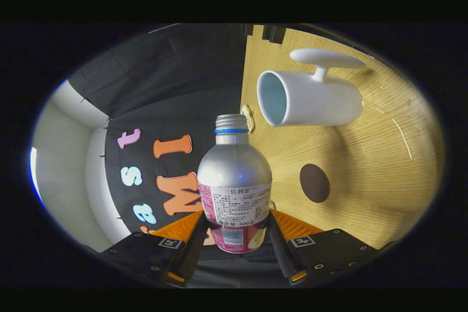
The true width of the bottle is 58 mm.
